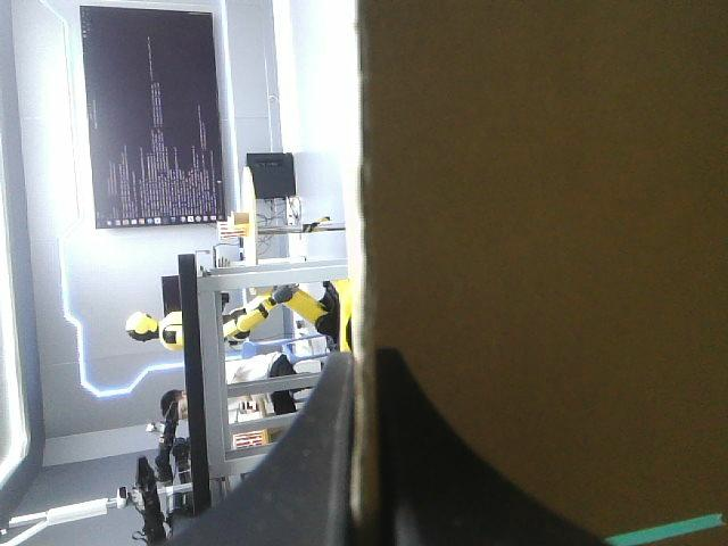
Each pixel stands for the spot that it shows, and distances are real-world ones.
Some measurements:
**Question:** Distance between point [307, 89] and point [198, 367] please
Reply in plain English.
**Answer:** From point [307, 89] to point [198, 367] it is 344 centimeters.

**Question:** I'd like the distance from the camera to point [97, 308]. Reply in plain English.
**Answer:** Point [97, 308] is at a depth of 483 centimeters.

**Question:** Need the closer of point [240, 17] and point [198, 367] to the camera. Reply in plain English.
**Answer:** Of point [240, 17] and point [198, 367], the one in front from the camera's view is point [198, 367].

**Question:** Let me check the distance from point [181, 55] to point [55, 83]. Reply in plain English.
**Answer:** distance from point [181, 55] to point [55, 83] is roughly 103 centimeters

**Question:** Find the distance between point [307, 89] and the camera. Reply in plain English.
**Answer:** The distance between the camera and point [307, 89] comes out to 462 centimeters.

